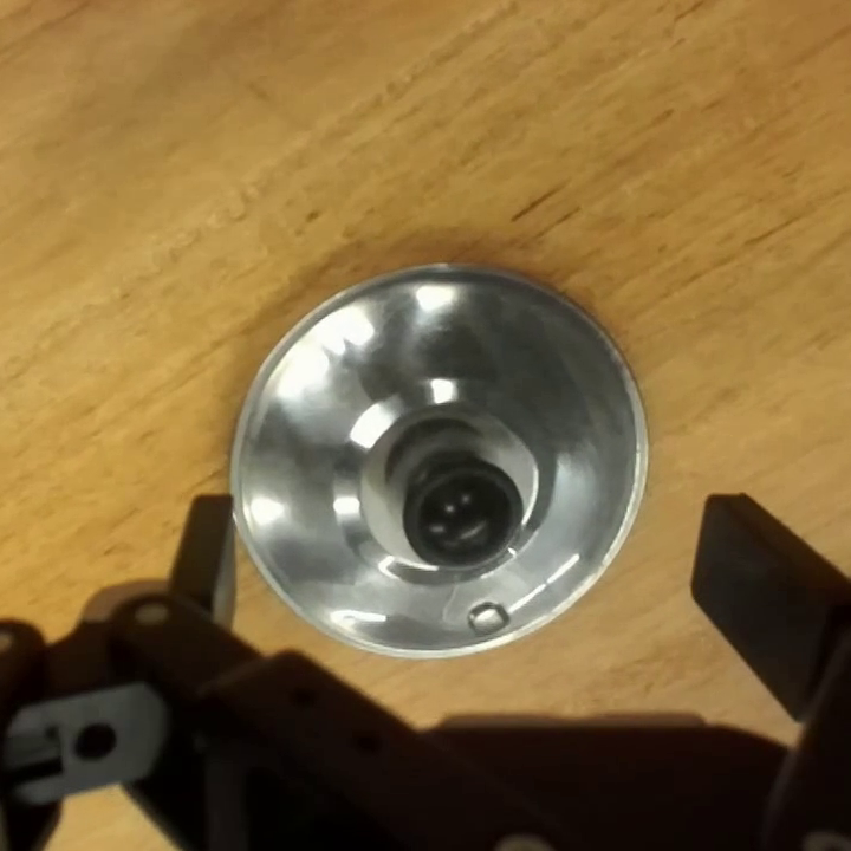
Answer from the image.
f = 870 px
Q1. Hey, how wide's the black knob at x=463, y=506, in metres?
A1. around 0.024 metres

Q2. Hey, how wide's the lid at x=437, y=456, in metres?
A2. around 0.095 metres

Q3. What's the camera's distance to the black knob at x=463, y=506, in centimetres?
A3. around 17.8 centimetres

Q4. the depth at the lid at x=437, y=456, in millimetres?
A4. around 182 millimetres

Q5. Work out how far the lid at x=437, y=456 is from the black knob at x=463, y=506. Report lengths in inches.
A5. around 0.5 inches

